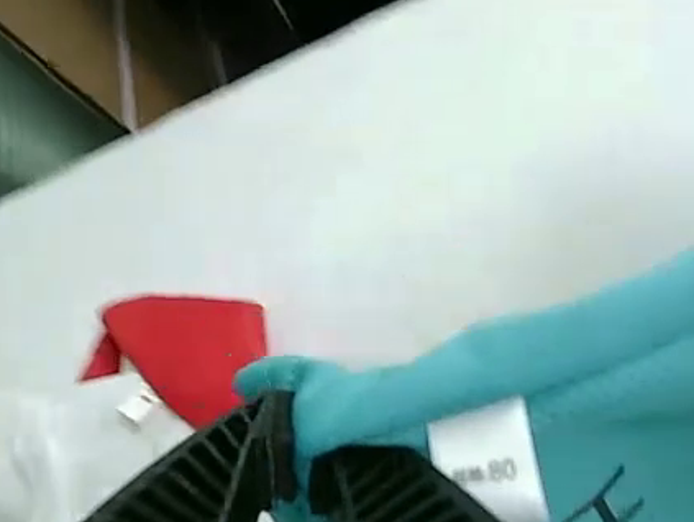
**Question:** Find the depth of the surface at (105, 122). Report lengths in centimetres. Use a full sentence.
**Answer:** The surface at (105, 122) appears at a camera distance of 144.6 cm.

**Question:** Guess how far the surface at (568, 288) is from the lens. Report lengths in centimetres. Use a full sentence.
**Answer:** The surface at (568, 288) lies at roughly 30.9 cm from the camera.

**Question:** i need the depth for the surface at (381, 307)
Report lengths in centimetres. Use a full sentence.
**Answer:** The estimated depth of the surface at (381, 307) from the camera is 33.6 cm.

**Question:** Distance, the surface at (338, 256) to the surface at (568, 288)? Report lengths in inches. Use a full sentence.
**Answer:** The actual distance between the surface at (338, 256) and the surface at (568, 288) is close to 4.3 in.

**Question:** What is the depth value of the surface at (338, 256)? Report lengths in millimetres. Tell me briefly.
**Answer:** The surface at (338, 256) sits 358 mm from the camera.

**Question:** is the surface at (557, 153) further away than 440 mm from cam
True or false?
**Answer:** false

